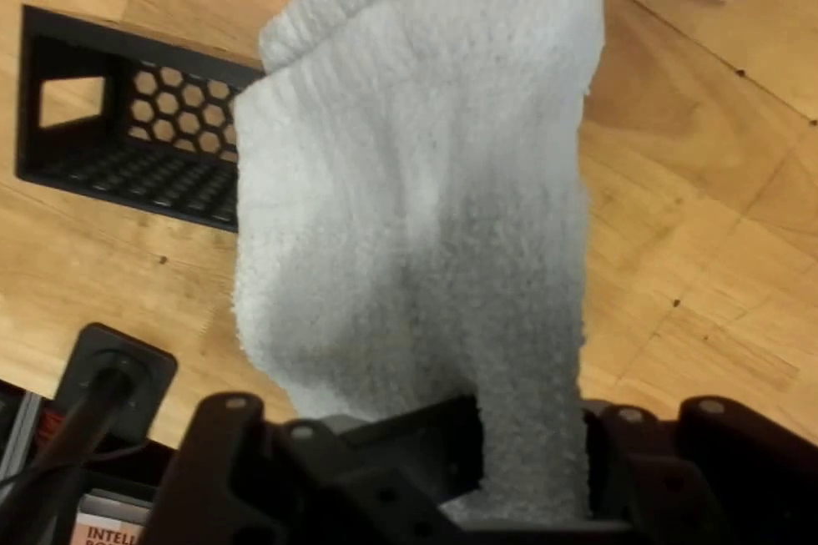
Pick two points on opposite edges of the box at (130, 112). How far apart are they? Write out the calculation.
Real span ≈ 8.2 cm
Opposite edges: (109, 201), (149, 38)
Span in the image = √((149 − 109)² + (201 − 38)²) = 168 px
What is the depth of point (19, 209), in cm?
43.1
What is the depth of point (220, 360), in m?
0.48
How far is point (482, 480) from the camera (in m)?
0.10
